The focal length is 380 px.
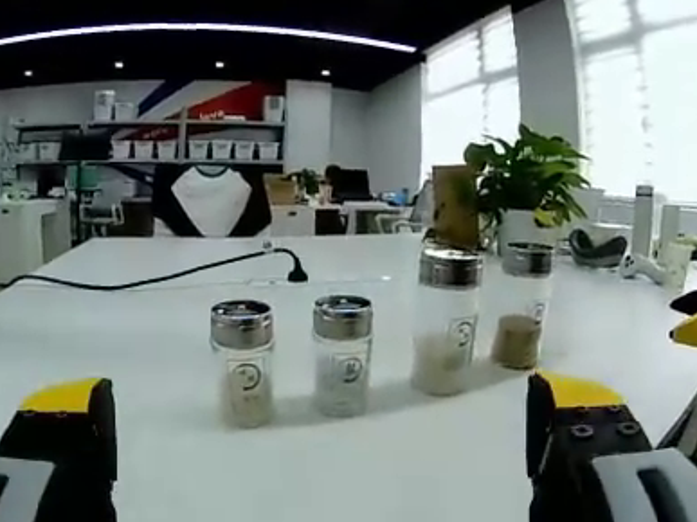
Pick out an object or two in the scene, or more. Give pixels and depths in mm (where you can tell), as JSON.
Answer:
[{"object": "white table", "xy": [276, 508], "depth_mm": 177}, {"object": "black cable", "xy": [157, 281]}]

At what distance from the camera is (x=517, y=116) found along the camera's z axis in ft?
9.53

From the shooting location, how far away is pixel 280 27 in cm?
326.9

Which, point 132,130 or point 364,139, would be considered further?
point 364,139

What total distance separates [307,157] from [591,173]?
389.8 cm

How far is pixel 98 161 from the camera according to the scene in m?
3.14

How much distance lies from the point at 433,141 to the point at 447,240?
3468 mm

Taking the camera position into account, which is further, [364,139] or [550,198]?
[364,139]

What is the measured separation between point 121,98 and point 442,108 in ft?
14.65

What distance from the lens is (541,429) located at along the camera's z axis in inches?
3.51

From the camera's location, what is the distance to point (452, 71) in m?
3.74

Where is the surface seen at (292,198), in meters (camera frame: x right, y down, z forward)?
(-0.469, -0.520, 3.127)

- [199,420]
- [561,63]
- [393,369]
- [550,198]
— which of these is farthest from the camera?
[561,63]

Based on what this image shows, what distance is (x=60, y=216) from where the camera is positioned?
3087mm

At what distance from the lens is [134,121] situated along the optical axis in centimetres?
437.6

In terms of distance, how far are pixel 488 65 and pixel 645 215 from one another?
9.697 feet

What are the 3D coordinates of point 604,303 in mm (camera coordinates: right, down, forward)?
(436, 85, 537)

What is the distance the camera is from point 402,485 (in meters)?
0.20
